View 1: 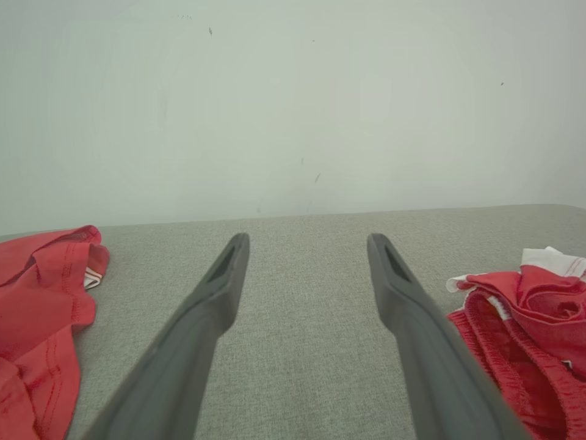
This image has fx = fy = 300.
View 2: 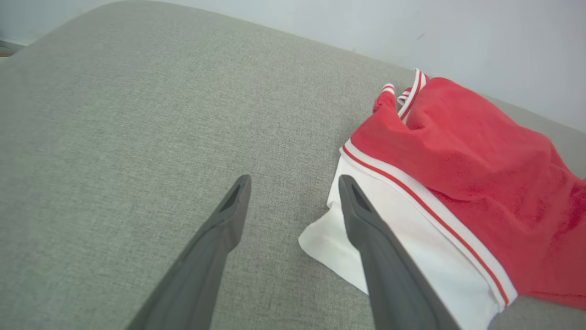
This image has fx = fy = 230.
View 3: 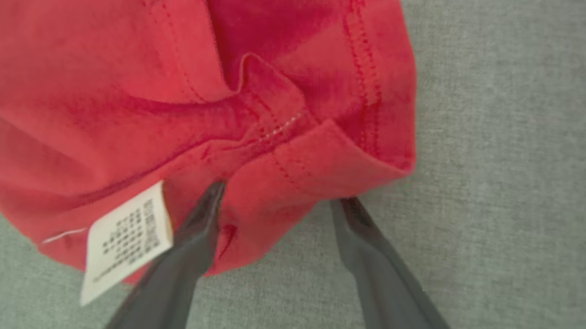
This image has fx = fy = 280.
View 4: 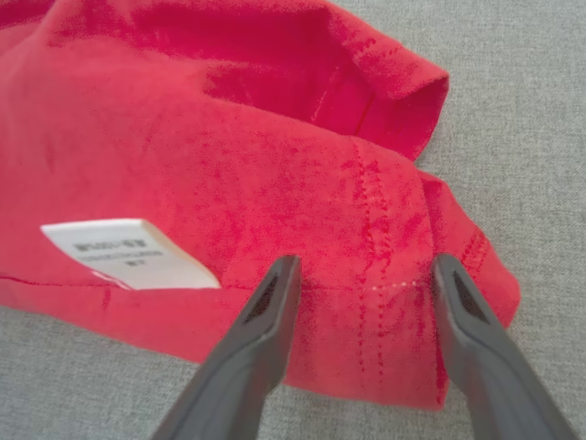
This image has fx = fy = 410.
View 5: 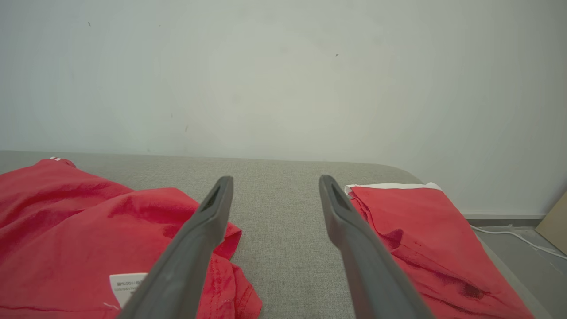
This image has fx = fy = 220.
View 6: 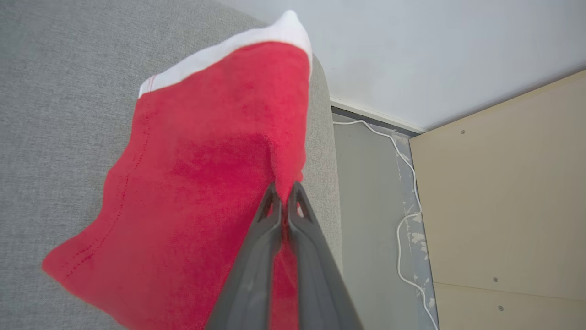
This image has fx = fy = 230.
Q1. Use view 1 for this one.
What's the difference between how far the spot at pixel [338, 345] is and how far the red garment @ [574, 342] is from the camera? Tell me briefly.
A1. Looks like 6.1 centimeters.

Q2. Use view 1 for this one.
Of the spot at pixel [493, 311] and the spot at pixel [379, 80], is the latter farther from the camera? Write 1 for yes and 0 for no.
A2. 1

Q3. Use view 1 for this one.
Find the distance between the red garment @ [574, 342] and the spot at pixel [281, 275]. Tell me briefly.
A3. Best guess: 22.4 centimeters.

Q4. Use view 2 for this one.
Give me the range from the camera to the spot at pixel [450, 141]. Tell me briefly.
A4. Somewhere near 15.2 centimeters.

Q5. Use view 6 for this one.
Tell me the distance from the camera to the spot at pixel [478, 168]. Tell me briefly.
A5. Approximately 74.5 centimeters.

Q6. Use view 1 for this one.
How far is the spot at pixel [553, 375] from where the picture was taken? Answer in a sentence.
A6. The spot at pixel [553, 375] sits about 16.8 centimeters away.

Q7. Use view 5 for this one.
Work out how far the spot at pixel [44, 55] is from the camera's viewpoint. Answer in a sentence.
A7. The depth is 48.2 centimeters.

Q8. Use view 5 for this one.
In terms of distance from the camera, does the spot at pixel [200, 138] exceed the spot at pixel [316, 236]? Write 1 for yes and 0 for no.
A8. 1

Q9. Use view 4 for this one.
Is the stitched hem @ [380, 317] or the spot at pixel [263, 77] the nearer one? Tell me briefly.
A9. the stitched hem @ [380, 317]

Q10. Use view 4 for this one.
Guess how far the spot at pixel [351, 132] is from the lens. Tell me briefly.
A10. 14.6 centimeters or so.

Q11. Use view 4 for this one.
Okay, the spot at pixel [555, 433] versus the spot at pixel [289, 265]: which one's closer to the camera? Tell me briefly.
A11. The spot at pixel [555, 433], by the look of it.

